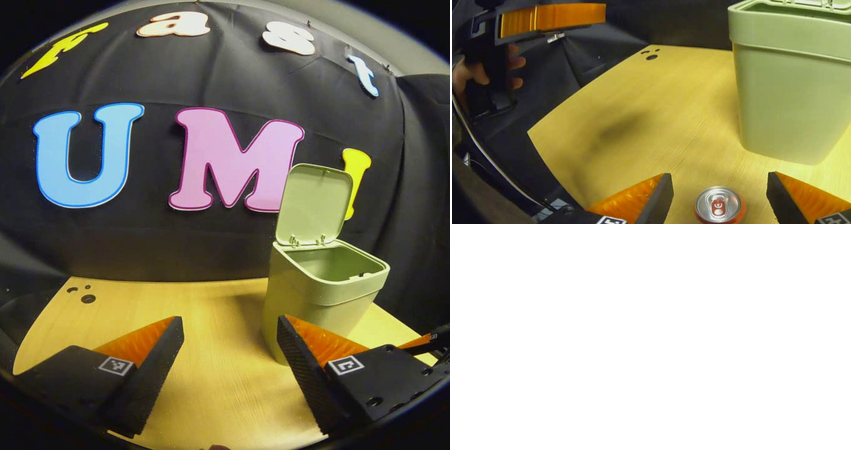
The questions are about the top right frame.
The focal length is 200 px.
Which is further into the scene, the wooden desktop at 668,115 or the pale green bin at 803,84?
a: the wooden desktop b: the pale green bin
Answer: a
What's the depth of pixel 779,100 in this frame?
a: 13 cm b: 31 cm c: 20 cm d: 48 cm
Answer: c
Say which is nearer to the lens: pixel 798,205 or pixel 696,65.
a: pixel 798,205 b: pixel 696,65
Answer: a
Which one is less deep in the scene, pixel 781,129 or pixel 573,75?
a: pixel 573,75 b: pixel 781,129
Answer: b
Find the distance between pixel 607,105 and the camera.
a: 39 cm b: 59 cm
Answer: b
